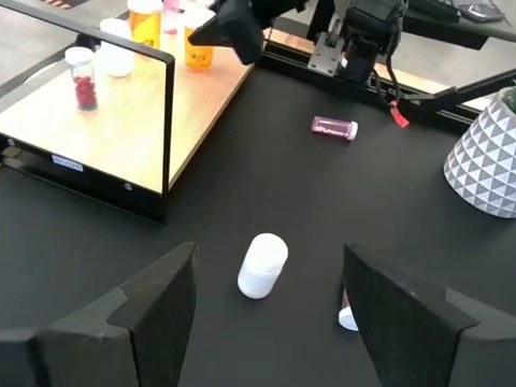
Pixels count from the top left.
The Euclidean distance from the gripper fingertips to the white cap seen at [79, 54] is 33.8 centimeters.
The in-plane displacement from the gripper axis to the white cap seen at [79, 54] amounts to 17.4 centimeters left and 7.1 centimeters up.
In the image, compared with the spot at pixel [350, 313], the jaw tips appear higher.
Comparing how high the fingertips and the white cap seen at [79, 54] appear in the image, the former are lower.
